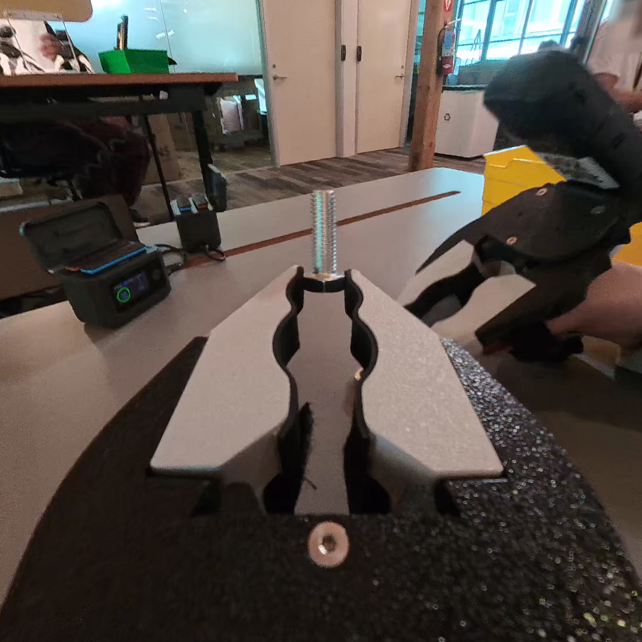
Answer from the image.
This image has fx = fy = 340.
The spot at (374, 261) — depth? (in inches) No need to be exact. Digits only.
16
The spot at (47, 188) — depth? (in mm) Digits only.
3040
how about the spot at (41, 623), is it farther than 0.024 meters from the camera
yes
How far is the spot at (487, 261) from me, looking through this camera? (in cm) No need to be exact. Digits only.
23
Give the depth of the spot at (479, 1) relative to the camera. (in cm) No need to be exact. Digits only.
435
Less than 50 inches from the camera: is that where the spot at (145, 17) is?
no
